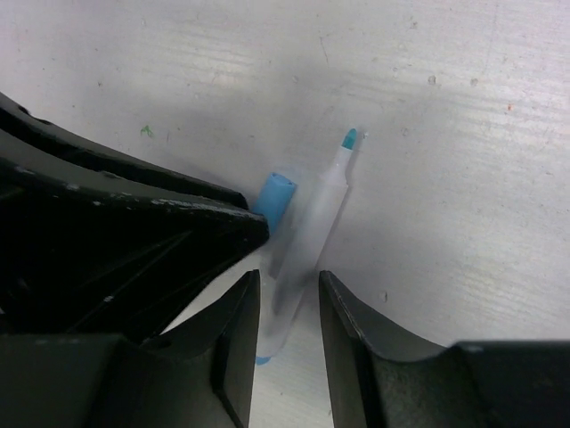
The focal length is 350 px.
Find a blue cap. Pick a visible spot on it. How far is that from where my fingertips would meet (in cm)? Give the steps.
Where the fingertips would meet: pixel (288, 261), depth ≈ 14.9 cm
Blue cap: pixel (278, 191), depth ≈ 14.3 cm
Forward = object depth - fingertip depth = 14.3 - 14.9 = -0.6 cm
Right of the fingertips ≈ -0.4 cm
Down from the fingertips ≈ -2.9 cm
Straight-line distance = √(forward² + right² + down²) = √((-0.6)² + (-0.4)² + (-2.9)²) = 3.0 cm
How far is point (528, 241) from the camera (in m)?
0.123
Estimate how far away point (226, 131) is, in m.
0.150
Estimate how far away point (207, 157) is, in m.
0.156
